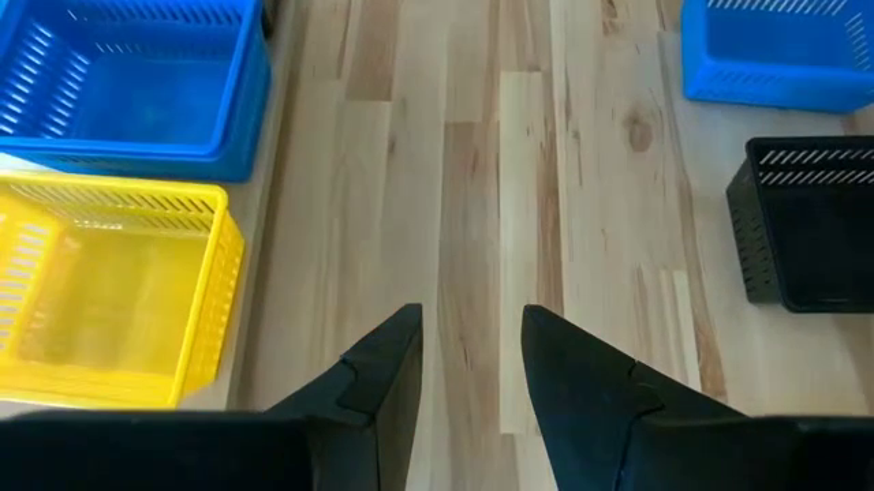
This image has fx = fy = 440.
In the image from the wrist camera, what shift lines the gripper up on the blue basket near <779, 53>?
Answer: Right 27.1 centimeters, up 8.5 centimeters.
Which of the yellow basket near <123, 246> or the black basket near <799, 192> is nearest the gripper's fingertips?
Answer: The yellow basket.
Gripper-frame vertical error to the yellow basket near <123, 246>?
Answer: Down 4.2 centimeters.
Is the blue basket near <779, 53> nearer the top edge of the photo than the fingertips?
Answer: Yes.
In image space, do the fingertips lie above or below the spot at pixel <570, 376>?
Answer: Above.
